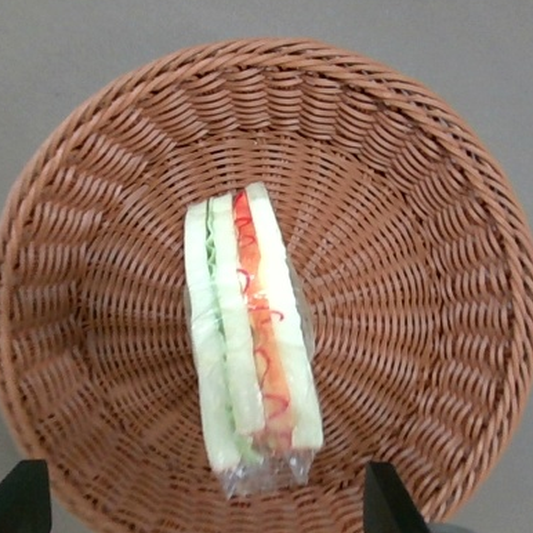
In the wrist view, the vertical jog that puts the tool tip in line with the triangular white-bread sandwich at (250,333) is 25 mm up.
Counting only the direction the gripper points, the triangular white-bread sandwich at (250,333) is ahead of the jaw tips by 76 mm.
The off-center distance of the triangular white-bread sandwich at (250,333) from the gripper centerline is 12 mm to the right.
